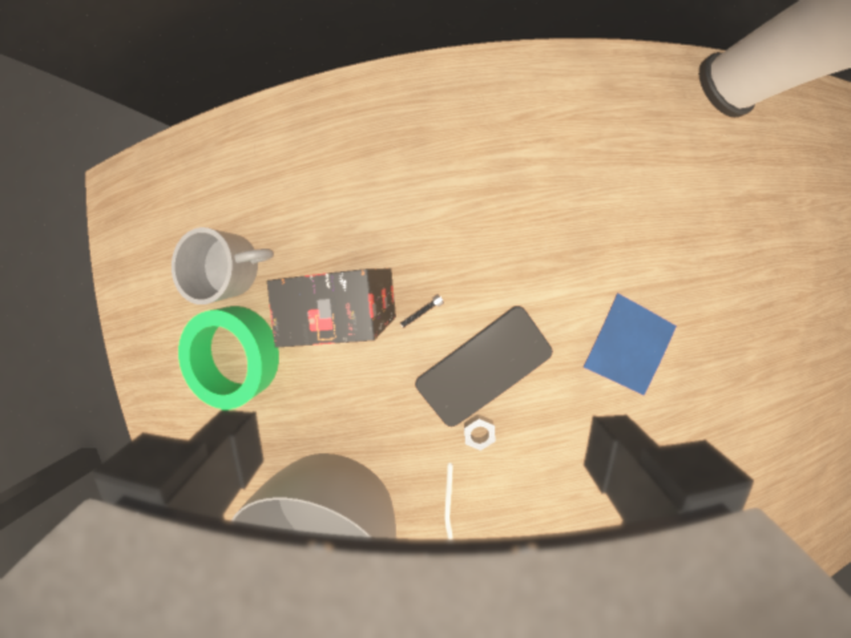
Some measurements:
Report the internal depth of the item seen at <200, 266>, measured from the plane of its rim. About 6 cm
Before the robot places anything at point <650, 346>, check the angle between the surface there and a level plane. About 0 degrees
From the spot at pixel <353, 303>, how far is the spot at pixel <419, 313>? About 13 cm
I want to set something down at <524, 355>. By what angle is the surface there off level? About 0 degrees
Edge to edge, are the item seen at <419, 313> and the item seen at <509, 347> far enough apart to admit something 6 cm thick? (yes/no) No
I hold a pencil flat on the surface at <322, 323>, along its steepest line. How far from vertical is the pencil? About 90 degrees
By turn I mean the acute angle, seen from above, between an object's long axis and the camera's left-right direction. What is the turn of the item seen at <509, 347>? About 37 degrees
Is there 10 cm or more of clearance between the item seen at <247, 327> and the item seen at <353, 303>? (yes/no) No
